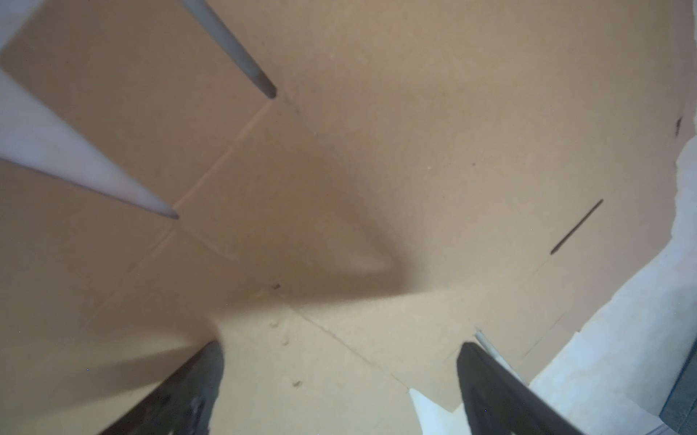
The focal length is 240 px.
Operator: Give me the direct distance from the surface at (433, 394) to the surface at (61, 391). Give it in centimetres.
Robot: about 18 centimetres
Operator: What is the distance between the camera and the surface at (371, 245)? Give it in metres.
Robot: about 0.11 metres
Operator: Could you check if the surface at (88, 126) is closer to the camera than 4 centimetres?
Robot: no
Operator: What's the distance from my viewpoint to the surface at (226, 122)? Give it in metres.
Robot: about 0.08 metres
